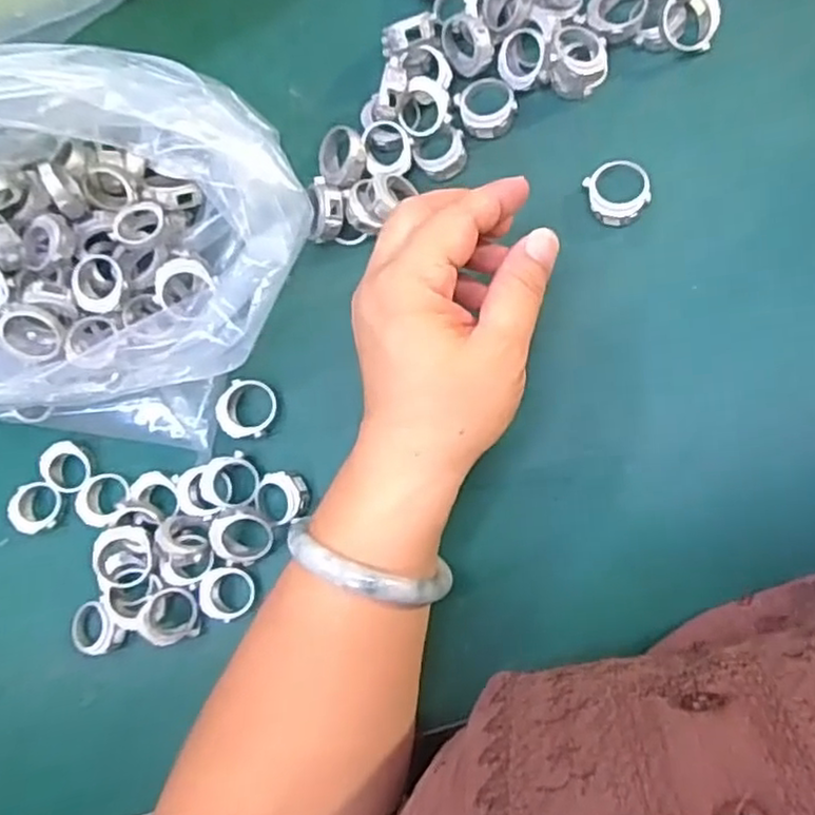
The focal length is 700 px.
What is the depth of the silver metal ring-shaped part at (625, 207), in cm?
32.2
